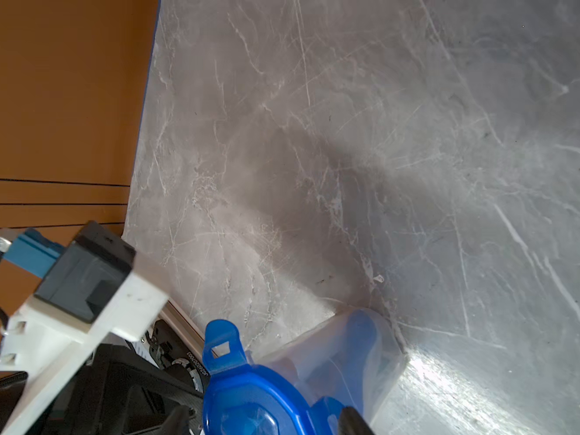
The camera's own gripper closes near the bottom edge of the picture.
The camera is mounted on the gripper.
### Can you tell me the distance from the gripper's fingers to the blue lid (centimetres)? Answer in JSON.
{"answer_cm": 6.0}

